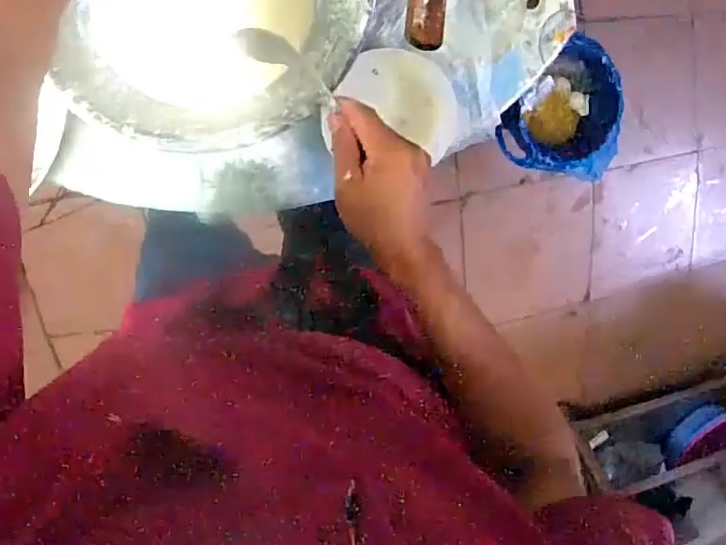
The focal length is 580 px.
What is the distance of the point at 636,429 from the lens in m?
1.589

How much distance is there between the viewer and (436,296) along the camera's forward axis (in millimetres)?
453

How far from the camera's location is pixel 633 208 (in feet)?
5.252

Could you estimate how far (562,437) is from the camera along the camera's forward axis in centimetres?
157.3

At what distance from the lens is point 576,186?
1541mm

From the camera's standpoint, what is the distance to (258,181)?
2.354 ft

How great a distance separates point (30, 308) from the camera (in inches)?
55.01

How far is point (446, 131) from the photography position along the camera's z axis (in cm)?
71.7

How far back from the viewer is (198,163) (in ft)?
2.273
